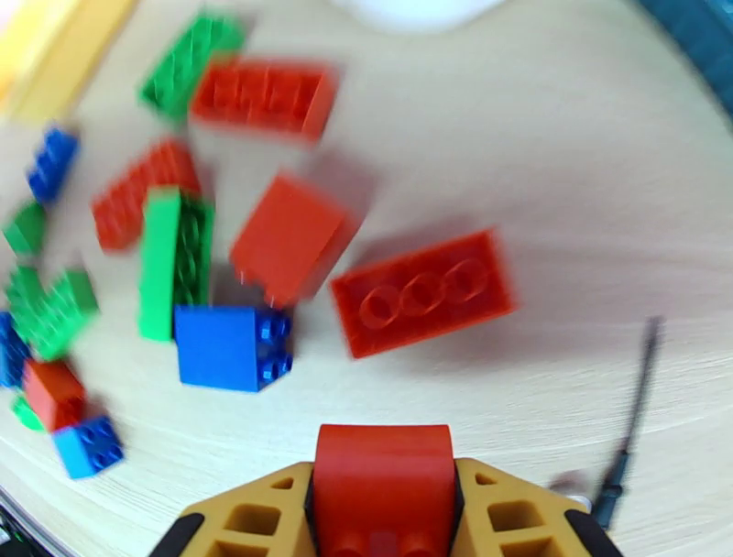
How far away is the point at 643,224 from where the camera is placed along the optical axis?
14.8cm

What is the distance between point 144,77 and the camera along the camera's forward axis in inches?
7.10

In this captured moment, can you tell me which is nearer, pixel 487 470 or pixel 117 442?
pixel 487 470

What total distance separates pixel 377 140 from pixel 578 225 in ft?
0.32

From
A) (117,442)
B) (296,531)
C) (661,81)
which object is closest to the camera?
(296,531)

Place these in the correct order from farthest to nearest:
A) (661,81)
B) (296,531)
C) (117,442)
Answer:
1. (117,442)
2. (661,81)
3. (296,531)

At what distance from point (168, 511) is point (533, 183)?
272 mm

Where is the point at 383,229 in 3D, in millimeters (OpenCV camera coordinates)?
(2, -25, 163)

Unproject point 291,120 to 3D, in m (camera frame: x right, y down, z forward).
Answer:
(-0.036, -0.071, 0.148)

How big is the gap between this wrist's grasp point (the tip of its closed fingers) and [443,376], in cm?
7.6

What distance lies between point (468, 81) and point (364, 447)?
159mm

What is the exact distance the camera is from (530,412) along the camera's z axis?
155mm

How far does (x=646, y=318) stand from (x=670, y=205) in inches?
2.32

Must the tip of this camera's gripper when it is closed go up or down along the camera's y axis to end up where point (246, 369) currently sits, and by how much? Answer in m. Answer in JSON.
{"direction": "up", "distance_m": 0.019}

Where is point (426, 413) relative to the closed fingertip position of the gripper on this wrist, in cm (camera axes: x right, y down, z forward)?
(1.9, 0.5, 7.1)

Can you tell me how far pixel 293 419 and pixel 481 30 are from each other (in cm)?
21.2

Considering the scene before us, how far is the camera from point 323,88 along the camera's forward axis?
0.15 metres

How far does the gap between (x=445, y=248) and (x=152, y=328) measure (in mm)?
125

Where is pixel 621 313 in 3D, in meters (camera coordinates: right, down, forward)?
(0.112, 0.011, 0.150)

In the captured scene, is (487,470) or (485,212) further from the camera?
(485,212)

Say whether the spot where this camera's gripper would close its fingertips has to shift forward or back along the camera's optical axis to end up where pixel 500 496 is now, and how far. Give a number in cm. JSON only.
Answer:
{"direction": "back", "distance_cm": 2.1}

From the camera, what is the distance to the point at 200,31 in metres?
0.15

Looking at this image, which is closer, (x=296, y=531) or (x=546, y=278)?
(x=296, y=531)

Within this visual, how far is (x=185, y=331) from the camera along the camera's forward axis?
0.14 meters

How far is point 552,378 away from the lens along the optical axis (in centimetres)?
15.4

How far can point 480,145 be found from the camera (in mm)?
157

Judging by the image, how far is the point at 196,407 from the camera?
0.17 metres
